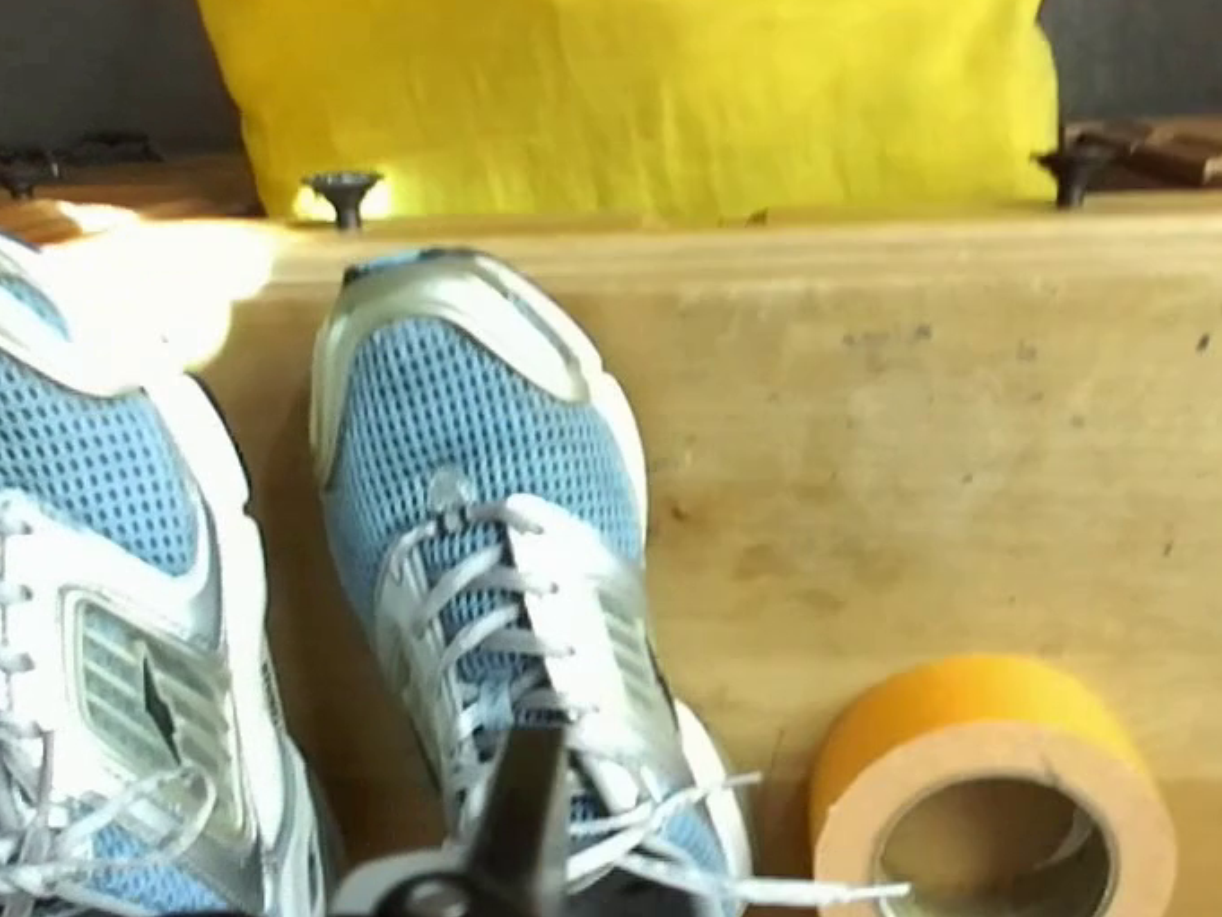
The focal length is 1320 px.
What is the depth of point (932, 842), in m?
0.487
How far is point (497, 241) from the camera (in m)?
0.416
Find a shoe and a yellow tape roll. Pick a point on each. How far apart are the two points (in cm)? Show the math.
Shoe: pixel (94, 788), depth ~ 33.8 cm
Yellow tape roll: pixel (995, 725), depth ~ 41.3 cm
Difference across the image ~ 25.0 cm
Depth difference = 41.3 - 33.8 = 7.5 cm
Straight-line distance = sqrt(difference across the image**2 + depth difference**2) = sqrt(25.0**2 + 7.5**2) = 26.1 cm
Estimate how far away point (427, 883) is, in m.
0.116
